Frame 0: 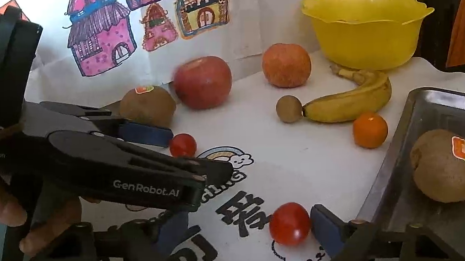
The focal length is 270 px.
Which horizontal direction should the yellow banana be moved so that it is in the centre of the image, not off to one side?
Left
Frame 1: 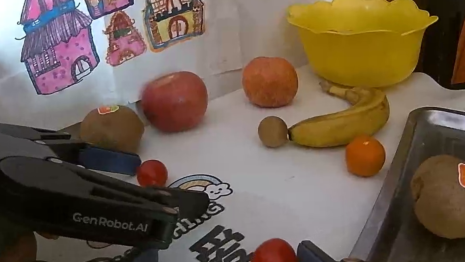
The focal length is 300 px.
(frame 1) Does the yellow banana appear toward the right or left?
Right
